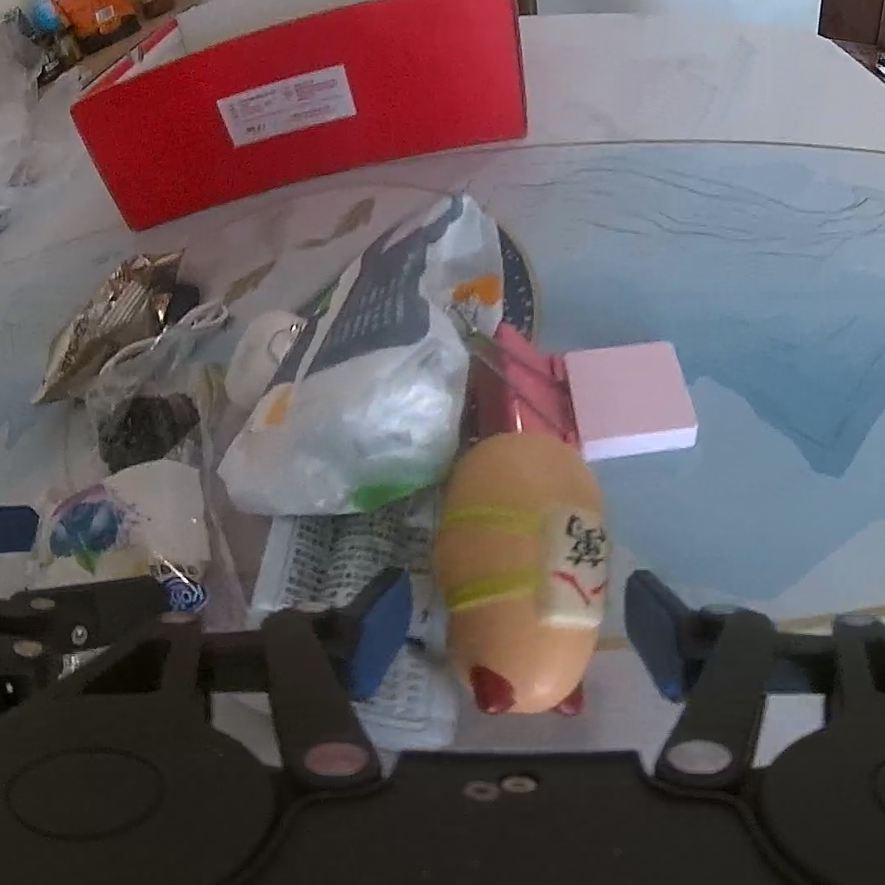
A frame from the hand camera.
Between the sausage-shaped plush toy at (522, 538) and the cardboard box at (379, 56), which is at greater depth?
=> The cardboard box.
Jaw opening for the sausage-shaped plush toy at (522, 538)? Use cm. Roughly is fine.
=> 4 centimeters.
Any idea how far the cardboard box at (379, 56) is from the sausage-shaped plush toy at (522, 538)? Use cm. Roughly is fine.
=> 30 centimeters.
